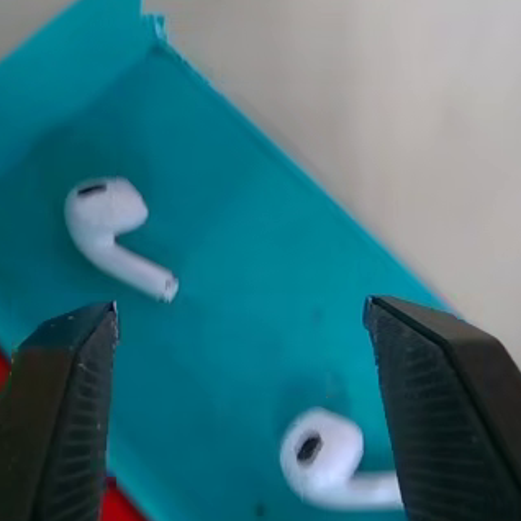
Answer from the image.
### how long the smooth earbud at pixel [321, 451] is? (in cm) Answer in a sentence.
Tip to tip, the smooth earbud at pixel [321, 451] measures about 2.2 centimetres.

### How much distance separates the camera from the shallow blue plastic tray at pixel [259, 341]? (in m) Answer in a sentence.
The shallow blue plastic tray at pixel [259, 341] sits 0.156 metres from the camera.

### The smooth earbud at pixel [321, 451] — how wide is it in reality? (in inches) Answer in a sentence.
In reality, the smooth earbud at pixel [321, 451] is 0.6 inches wide.

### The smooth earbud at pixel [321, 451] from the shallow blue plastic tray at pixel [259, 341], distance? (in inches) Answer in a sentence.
The real-world distance between the smooth earbud at pixel [321, 451] and the shallow blue plastic tray at pixel [259, 341] is approximately 1.5 inches.

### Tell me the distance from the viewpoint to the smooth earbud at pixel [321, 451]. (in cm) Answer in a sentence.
In camera coordinates, the smooth earbud at pixel [321, 451] has a depth of 12.5 centimetres.

